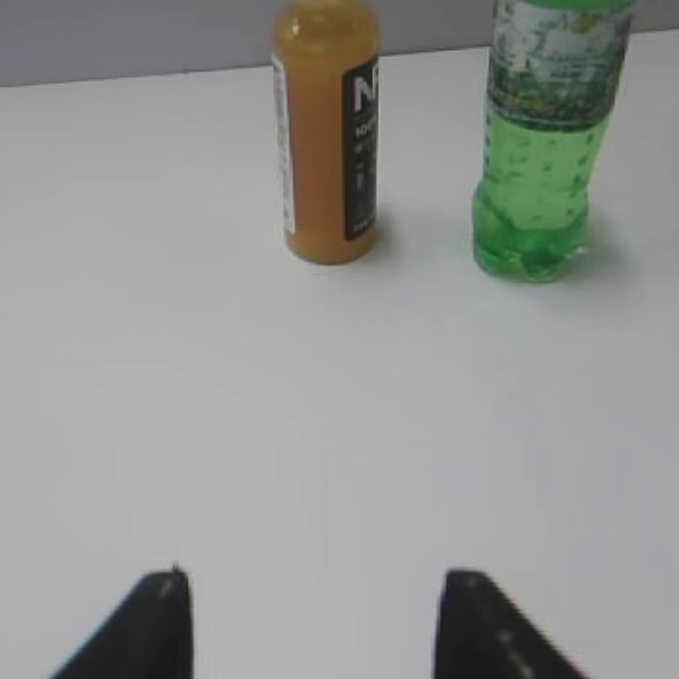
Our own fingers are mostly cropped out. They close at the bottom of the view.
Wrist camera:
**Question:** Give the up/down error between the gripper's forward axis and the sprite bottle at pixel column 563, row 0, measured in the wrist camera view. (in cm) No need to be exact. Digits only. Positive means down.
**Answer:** -8

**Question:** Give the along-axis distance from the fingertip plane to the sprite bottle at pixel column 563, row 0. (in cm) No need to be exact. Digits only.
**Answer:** 30

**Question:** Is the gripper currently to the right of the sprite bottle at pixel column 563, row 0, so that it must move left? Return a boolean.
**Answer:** False

